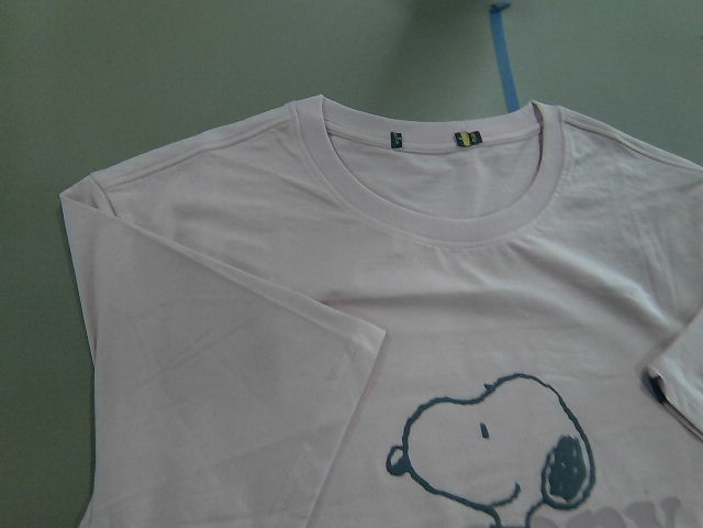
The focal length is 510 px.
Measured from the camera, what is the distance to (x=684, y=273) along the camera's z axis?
35.2cm

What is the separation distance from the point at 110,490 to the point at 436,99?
0.315m

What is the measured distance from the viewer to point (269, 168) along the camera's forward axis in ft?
1.074

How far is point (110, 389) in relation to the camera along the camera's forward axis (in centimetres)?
27.2

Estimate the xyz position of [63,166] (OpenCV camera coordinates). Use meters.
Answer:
(-0.174, -0.060, 0.308)

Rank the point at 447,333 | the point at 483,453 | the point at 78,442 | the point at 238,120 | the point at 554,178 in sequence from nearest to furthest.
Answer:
the point at 78,442 → the point at 483,453 → the point at 447,333 → the point at 238,120 → the point at 554,178

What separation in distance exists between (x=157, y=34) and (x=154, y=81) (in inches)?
1.53

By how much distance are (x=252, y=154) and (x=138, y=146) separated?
7.0 centimetres

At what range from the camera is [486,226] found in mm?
340

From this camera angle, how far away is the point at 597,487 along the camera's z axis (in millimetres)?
296

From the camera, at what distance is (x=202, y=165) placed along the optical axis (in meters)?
0.320

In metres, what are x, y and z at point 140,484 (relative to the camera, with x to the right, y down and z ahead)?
(-0.108, 0.111, 0.260)

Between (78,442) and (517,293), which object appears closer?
(78,442)

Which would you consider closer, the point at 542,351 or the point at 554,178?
the point at 542,351

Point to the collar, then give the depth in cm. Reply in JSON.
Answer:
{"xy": [439, 210], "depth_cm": 33.8}

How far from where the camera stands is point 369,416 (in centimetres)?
28.8

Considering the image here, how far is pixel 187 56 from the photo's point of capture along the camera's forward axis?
0.346m

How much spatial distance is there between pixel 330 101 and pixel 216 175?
9.4cm
